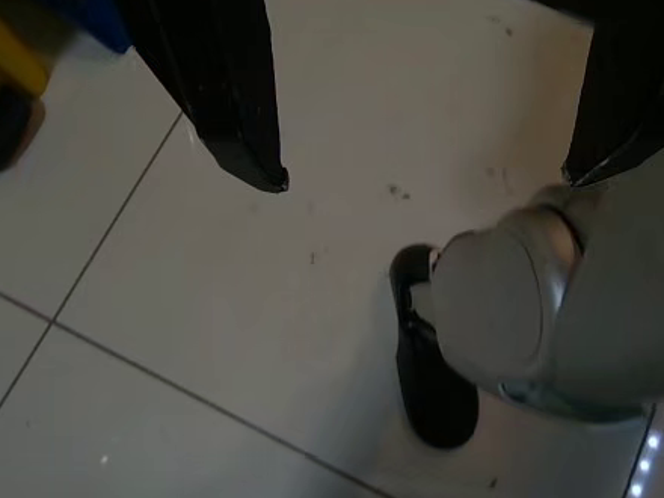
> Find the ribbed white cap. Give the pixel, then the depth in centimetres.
Ribbed white cap not visible
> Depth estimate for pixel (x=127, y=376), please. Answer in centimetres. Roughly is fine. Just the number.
60
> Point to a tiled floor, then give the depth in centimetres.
(x=195, y=376), 59cm
